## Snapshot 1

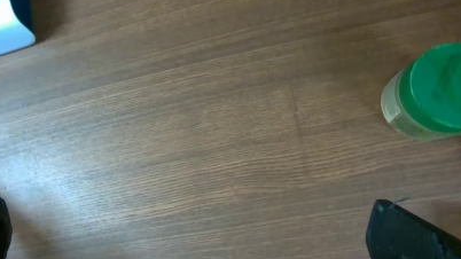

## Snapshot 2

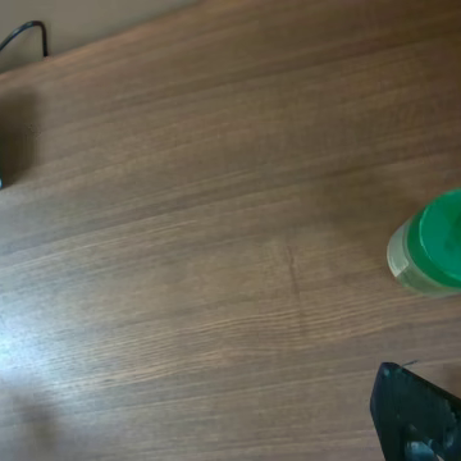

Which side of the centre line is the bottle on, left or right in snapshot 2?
right

